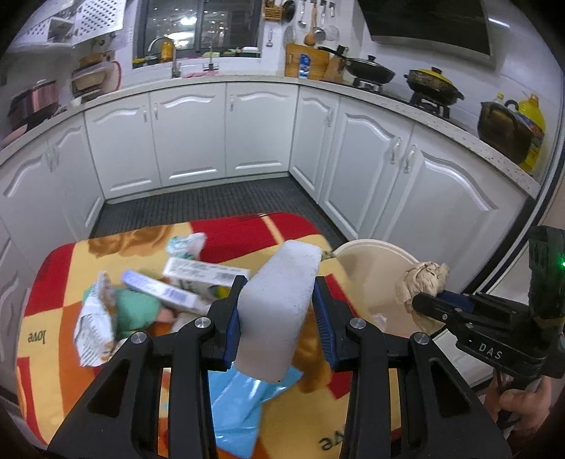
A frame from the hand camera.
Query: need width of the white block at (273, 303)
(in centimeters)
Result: Approximately 3.0 centimeters.
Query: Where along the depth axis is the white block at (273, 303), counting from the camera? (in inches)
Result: That's 3.5 inches.
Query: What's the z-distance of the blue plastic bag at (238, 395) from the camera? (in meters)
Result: 0.154 meters.
